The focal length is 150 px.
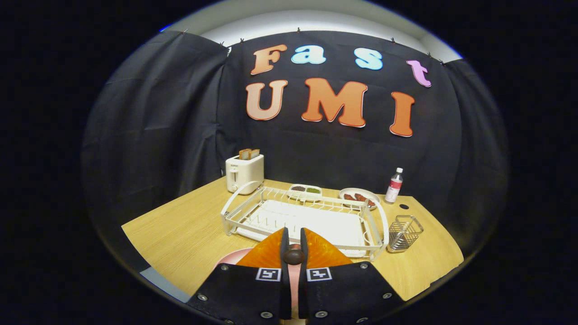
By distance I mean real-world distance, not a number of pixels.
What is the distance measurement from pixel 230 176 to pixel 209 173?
0.467 metres

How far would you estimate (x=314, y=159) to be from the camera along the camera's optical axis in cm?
82.4

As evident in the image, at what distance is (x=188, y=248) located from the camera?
22.6 centimetres

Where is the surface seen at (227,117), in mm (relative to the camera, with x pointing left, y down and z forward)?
(436, -387, 861)

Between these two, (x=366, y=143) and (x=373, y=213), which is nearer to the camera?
(x=373, y=213)

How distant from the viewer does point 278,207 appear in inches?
19.91

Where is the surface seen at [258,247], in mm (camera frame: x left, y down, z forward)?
(28, 72, 100)

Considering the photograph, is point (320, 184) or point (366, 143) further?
point (320, 184)

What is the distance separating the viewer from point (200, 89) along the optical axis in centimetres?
68.3

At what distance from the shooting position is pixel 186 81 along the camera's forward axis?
1.831 feet

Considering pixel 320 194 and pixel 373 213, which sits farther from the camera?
pixel 320 194

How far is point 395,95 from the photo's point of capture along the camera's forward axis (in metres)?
0.591

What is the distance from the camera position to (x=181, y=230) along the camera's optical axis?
28.1cm

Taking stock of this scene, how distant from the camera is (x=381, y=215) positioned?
0.950ft

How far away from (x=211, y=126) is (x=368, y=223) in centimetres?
106.6

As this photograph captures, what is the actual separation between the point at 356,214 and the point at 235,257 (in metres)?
0.424

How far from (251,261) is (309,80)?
36.10 inches

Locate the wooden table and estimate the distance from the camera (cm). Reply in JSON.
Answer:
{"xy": [180, 225], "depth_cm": 29.8}
